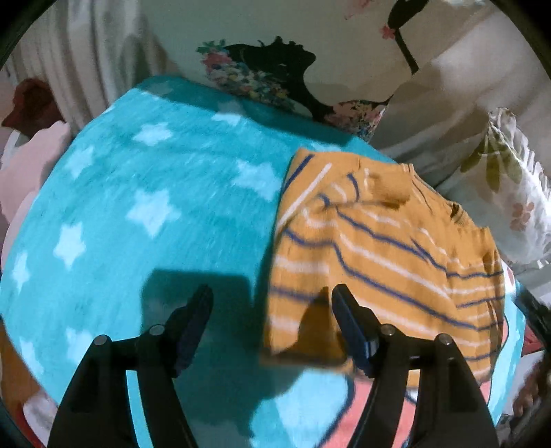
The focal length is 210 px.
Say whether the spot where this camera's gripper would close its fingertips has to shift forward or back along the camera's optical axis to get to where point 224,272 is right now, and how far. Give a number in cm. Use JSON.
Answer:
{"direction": "forward", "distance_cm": 4.0}

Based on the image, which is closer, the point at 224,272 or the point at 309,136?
the point at 224,272

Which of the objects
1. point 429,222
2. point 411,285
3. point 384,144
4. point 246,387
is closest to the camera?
point 246,387

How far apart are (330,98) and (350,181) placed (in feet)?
0.347

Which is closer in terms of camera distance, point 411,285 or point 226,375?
point 226,375

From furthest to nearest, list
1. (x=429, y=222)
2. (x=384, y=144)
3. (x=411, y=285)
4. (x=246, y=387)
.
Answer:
(x=384, y=144)
(x=429, y=222)
(x=411, y=285)
(x=246, y=387)

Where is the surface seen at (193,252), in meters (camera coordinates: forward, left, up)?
(0.172, 0.069, -0.018)

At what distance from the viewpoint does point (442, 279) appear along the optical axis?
17.1cm

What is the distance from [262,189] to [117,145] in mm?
194

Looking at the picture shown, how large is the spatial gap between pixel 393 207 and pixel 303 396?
0.210 meters

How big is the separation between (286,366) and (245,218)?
13.6cm

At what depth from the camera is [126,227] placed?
16.7 cm

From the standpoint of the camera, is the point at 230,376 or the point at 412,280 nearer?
the point at 230,376

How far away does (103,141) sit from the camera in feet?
0.627

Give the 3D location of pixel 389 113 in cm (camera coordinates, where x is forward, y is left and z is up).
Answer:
(26.2, -18.5, 18.6)

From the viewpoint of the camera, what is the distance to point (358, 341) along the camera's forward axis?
0.074 m

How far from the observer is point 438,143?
0.248 meters

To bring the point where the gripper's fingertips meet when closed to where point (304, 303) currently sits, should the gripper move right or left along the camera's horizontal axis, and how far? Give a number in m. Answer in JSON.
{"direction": "right", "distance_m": 0.021}

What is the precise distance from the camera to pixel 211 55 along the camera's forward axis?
17.5 centimetres

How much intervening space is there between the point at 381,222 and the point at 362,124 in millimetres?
152

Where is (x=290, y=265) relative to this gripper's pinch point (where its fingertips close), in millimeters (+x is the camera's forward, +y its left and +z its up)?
(14, -12, 11)

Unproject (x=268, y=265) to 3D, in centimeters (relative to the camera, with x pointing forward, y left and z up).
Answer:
(18.1, 0.4, -3.0)

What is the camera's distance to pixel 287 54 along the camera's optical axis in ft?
0.497

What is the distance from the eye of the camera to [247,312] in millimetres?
162

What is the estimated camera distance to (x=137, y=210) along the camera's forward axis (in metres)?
0.175

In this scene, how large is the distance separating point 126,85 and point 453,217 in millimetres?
584

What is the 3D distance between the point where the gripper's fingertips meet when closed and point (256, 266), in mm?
50
